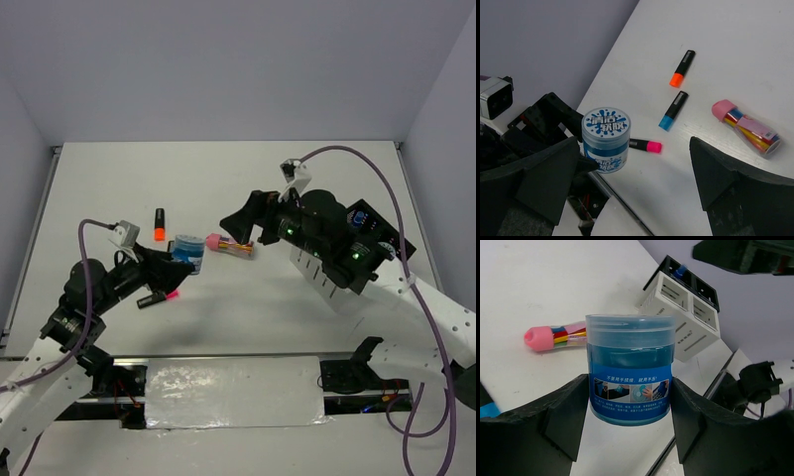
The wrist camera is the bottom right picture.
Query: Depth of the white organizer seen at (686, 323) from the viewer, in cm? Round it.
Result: I'd say 43 cm.
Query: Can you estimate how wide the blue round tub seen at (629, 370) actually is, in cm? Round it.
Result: Something like 6 cm.
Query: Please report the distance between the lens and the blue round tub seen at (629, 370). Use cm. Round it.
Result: Estimated at 12 cm.
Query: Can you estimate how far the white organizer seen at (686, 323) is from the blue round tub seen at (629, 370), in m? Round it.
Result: It's about 0.35 m.
